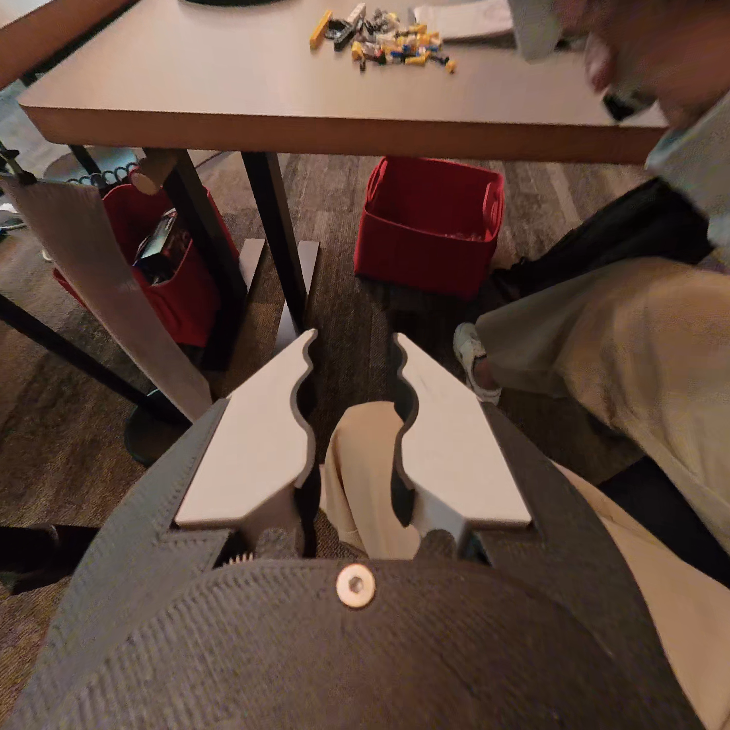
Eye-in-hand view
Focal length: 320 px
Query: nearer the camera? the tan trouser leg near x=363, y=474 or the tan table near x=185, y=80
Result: tan trouser leg
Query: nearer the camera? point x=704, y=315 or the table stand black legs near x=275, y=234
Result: point x=704, y=315
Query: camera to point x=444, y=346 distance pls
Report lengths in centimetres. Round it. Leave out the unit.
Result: 101
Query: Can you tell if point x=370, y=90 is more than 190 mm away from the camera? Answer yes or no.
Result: Yes.
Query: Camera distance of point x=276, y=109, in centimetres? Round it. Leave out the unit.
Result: 30
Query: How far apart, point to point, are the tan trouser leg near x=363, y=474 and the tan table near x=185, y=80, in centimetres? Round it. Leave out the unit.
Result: 43
